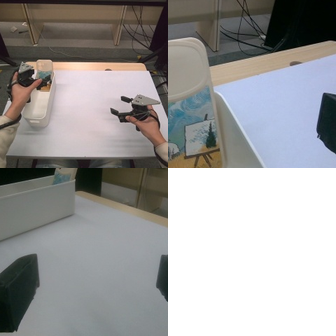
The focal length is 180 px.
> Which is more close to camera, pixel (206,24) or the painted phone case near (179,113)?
the painted phone case near (179,113)
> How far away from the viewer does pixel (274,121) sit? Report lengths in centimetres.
31.7 centimeters
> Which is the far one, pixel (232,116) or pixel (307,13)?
pixel (307,13)
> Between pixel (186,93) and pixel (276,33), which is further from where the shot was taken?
pixel (276,33)
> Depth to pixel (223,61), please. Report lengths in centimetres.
163.9 centimeters
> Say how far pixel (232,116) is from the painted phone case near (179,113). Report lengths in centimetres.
5.5 centimeters
